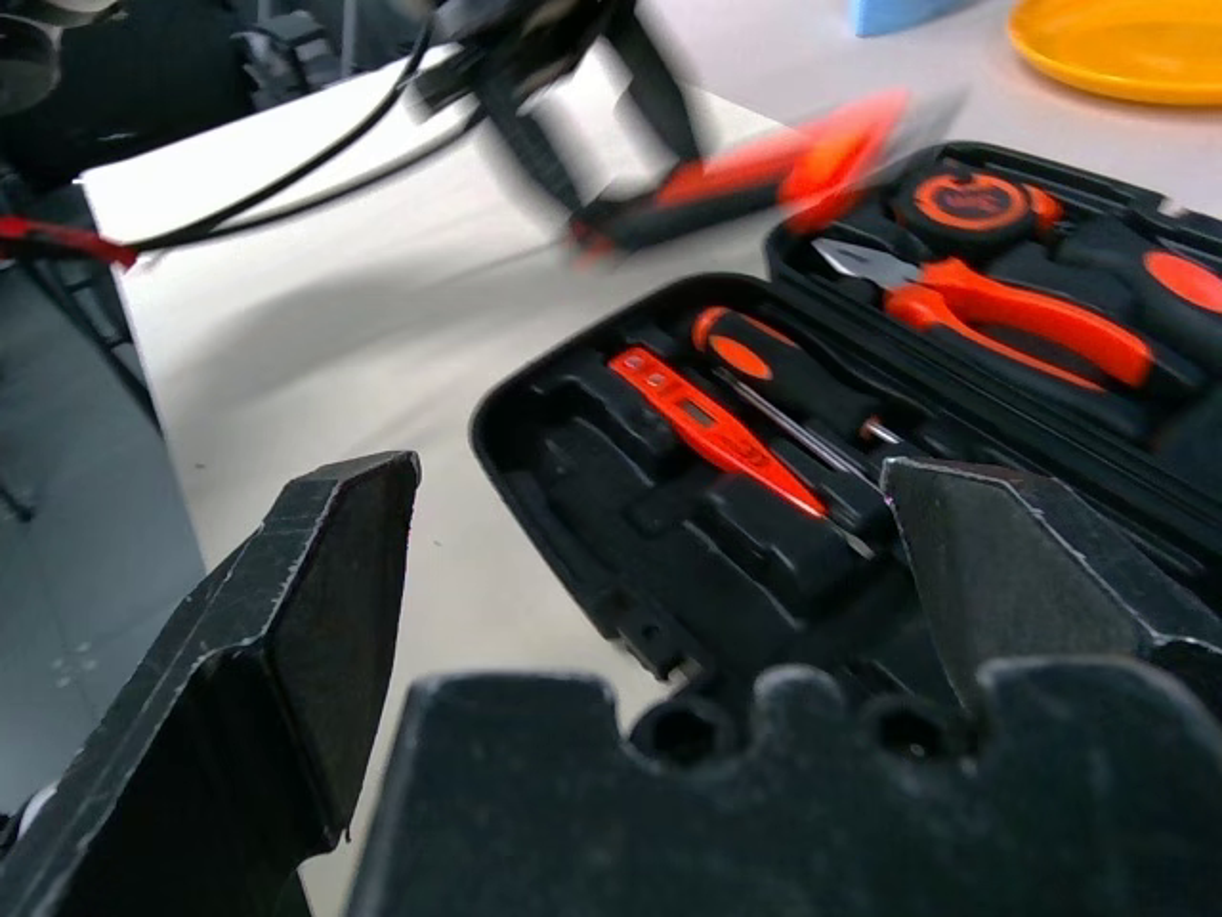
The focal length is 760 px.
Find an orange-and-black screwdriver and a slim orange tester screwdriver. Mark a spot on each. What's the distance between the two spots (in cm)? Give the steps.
Orange-and-black screwdriver: at (781, 375), depth ≈ 26.8 cm
Slim orange tester screwdriver: at (716, 432), depth ≈ 25.5 cm
Gap in the image plane ≈ 3.2 cm
Depth gap = 26.8 - 25.5 = 1.3 cm
Total distance = √(gap in the image plane² + depth gap²) = √(3.2² + 1.3²) = 3.5 cm
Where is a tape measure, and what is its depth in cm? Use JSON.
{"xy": [967, 203], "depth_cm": 31.2}
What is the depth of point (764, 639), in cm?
21.0
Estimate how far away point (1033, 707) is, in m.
0.049
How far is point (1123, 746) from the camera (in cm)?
4.6
